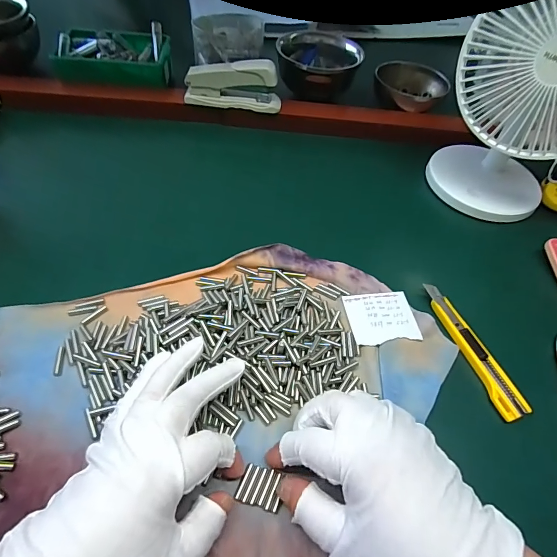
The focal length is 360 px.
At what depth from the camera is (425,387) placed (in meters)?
0.29

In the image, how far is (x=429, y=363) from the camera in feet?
1.00

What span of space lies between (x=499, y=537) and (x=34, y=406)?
0.30 m

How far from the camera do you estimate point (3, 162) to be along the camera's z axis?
508 mm

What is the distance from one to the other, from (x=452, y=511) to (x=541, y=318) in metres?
0.25

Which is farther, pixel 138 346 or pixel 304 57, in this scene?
pixel 304 57

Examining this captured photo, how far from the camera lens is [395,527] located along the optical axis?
6.96 inches

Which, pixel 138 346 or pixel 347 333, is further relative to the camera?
pixel 347 333

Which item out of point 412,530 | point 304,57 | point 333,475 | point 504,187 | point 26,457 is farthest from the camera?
point 304,57

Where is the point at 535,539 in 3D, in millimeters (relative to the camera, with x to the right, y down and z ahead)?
(180, 182, 255)

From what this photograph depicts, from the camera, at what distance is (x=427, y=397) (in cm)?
28.6

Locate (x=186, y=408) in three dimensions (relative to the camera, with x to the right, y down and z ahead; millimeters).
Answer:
(-56, 79, 221)

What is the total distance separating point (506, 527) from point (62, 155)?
0.69 metres

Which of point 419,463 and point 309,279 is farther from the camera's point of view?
point 309,279

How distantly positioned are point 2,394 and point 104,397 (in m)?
0.07

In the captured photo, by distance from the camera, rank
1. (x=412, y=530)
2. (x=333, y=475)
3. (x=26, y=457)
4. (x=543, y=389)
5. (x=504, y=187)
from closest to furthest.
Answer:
(x=412, y=530), (x=333, y=475), (x=26, y=457), (x=543, y=389), (x=504, y=187)

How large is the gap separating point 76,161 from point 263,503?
23.53 inches

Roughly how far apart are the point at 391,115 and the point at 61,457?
0.55 meters

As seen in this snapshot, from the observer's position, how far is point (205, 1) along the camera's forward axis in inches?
28.52

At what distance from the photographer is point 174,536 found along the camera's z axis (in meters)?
0.19

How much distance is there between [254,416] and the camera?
268 mm

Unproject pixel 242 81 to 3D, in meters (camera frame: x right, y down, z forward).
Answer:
(-0.045, -0.245, 0.454)

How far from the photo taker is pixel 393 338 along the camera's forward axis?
12.35 inches
